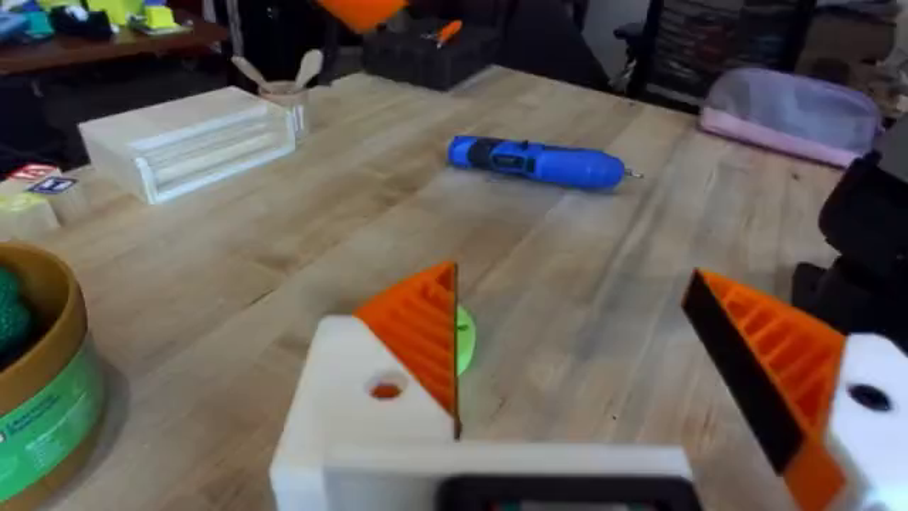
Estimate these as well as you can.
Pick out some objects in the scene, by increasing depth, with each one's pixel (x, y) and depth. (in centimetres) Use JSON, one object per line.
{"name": "brown container with green label", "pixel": [53, 399], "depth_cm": 25.8}
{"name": "green round object", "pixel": [463, 364], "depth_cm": 37.2}
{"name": "white wooden box", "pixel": [159, 154], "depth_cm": 53.2}
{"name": "blue electric screwdriver", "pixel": [565, 166], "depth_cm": 60.5}
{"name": "wooden spoon", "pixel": [312, 63], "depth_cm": 64.3}
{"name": "small cup", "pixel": [287, 95], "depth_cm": 64.9}
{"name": "pink transparent pencil case", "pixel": [806, 118], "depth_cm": 75.2}
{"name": "black toolbox", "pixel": [412, 56], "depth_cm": 85.7}
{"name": "black office chair", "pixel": [684, 46], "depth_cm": 179.2}

